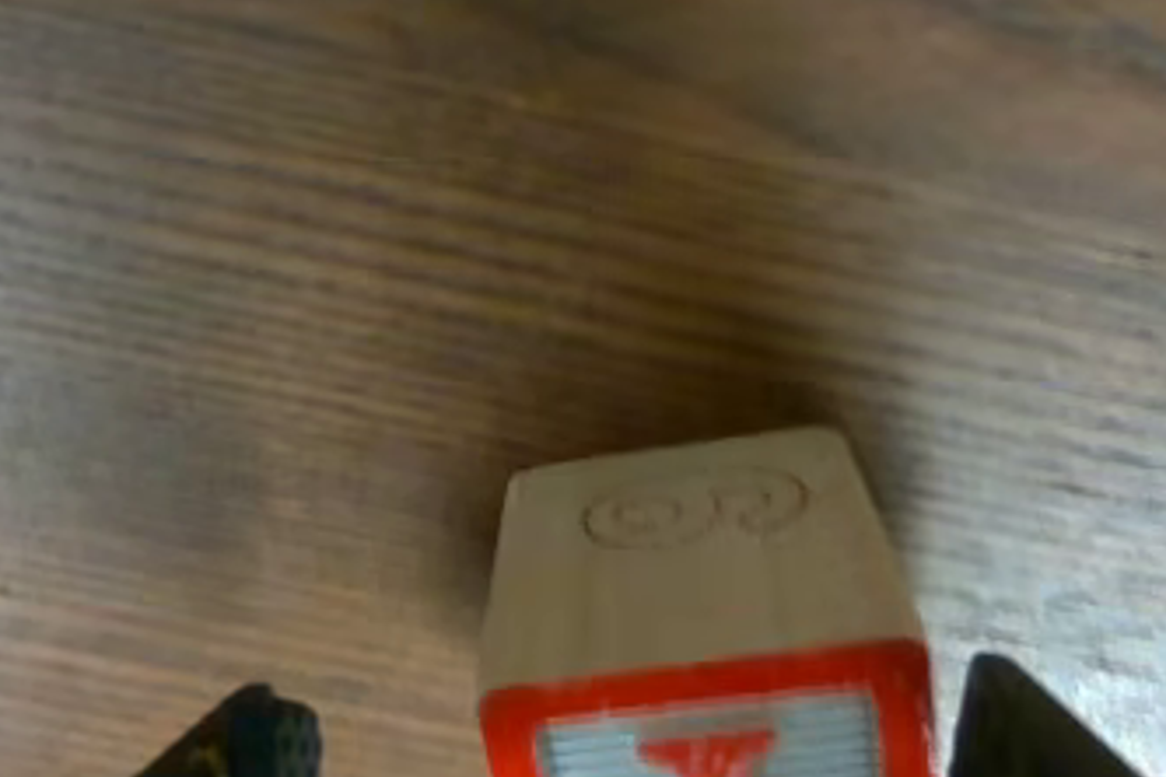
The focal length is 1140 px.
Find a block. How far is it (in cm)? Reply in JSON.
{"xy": [705, 642], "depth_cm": 7.6}
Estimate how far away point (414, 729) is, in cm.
11.3
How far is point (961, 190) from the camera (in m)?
0.09
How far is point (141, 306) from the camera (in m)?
0.10
